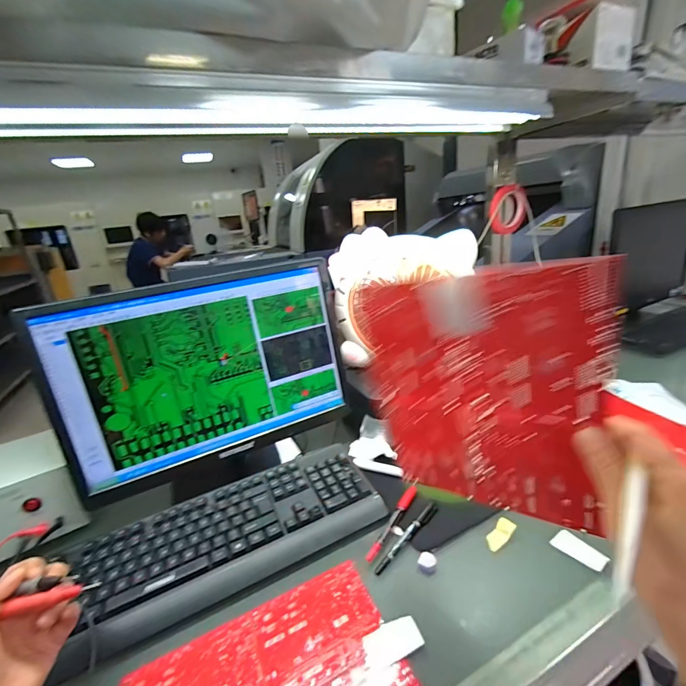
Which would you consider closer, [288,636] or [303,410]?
[288,636]

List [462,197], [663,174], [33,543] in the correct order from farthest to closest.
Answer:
1. [462,197]
2. [663,174]
3. [33,543]

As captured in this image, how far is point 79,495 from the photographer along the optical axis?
49.4 centimetres

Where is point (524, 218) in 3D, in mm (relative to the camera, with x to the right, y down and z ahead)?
(457, -314, 888)

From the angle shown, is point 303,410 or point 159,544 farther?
point 303,410

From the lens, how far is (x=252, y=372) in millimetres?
570

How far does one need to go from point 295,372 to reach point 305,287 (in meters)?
0.145

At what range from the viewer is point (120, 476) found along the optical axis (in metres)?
0.503

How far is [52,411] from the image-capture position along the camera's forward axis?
0.457 meters

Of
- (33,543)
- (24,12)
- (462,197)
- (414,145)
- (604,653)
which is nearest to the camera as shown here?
(24,12)

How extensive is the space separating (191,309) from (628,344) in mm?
1045

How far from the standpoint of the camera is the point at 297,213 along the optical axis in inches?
92.02

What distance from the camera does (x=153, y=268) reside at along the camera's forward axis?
229.7 cm

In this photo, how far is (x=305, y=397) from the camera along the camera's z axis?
613 millimetres

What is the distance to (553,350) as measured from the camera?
10.78 inches

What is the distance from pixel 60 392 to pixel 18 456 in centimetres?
24.5

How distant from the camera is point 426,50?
497 mm

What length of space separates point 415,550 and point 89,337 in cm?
51.3

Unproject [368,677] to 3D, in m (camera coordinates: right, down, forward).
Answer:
(0.025, 0.320, 0.338)

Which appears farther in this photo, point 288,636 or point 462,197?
point 462,197

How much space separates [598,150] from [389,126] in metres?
1.381

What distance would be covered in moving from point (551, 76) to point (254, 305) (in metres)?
0.582

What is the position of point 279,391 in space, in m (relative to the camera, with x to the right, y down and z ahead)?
(-0.107, 0.082, 0.590)
